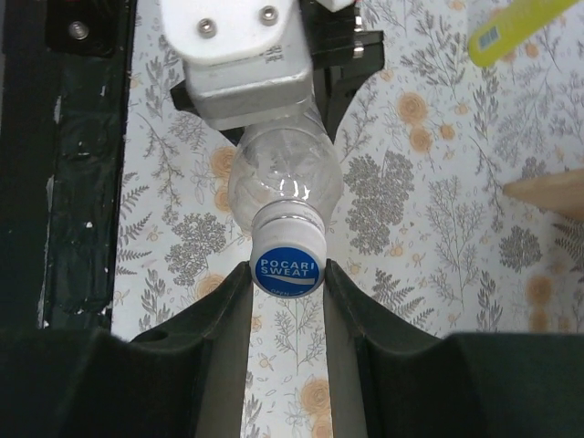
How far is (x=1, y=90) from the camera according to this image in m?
0.38

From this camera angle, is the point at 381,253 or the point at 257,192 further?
the point at 381,253

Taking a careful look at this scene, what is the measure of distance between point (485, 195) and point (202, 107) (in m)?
0.44

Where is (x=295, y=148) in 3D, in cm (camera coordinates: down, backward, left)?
(-3.3, -16.1, -0.1)

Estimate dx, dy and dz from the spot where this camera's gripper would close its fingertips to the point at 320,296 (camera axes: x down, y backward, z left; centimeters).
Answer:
(6.6, -27.0, -3.5)

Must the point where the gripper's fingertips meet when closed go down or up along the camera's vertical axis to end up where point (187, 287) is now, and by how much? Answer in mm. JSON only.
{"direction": "down", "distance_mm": 53}

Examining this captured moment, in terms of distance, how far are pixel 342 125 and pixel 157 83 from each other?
0.22 meters

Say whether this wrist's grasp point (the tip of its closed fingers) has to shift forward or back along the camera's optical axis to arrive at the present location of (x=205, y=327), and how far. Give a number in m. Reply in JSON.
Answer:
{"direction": "back", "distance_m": 0.068}

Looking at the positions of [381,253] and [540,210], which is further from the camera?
[540,210]

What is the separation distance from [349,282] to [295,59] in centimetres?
7.3

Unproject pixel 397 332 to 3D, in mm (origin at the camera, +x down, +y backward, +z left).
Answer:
(23, -76, -22)

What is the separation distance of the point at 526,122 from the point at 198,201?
0.43 m

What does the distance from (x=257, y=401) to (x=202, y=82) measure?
381mm

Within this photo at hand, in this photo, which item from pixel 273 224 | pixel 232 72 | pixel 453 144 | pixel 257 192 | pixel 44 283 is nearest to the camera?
pixel 232 72

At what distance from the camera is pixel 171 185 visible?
0.40 metres

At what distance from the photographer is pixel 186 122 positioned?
40.5 centimetres

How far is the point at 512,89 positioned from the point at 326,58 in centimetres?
46.6

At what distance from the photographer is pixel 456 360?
0.113ft

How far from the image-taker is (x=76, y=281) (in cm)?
38.3

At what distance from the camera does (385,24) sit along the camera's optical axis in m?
0.45

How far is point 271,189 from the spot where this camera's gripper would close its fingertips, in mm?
37

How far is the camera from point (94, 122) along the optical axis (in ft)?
1.29

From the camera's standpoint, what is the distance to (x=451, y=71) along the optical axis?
0.46m

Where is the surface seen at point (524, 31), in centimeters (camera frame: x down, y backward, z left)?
(-21.1, -39.1, -25.6)

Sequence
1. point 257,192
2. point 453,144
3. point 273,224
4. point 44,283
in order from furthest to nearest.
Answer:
point 453,144
point 44,283
point 257,192
point 273,224

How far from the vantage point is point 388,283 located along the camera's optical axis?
43.2cm

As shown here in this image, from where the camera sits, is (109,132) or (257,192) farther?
(109,132)
